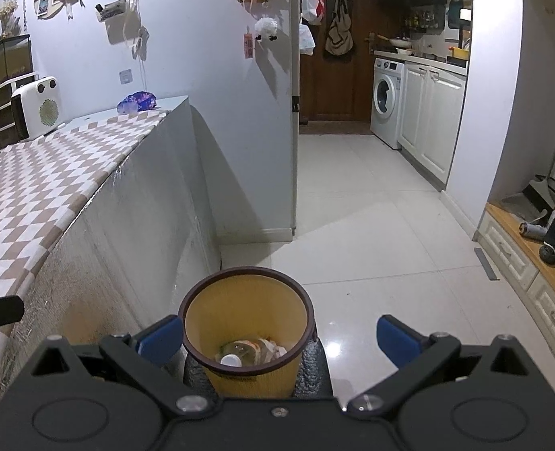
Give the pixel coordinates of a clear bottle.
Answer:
(250,350)

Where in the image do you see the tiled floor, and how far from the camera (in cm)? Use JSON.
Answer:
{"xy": [377, 246], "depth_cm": 145.0}

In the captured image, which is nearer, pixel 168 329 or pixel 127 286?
pixel 168 329

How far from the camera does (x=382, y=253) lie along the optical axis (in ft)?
4.628

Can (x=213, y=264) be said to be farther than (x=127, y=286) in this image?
Yes

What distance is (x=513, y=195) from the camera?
1311 mm

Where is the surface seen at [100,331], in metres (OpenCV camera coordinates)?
(-0.265, 0.153, 0.370)

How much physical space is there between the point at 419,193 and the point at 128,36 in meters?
1.917

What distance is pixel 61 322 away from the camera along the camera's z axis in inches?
10.92

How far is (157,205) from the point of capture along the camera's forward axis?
0.673 meters

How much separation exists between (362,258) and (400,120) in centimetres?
159.9

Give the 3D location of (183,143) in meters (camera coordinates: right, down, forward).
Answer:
(-0.304, -0.268, 0.918)

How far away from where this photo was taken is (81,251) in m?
0.352

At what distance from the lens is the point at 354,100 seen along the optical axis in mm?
3039

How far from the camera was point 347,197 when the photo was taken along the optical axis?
6.076 ft

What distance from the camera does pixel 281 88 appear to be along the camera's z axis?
109.2 cm

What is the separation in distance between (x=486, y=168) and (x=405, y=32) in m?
2.219

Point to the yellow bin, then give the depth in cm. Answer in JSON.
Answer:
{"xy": [246, 326], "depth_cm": 68.7}

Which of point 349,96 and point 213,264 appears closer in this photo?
point 213,264

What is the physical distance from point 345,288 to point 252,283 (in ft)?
2.344
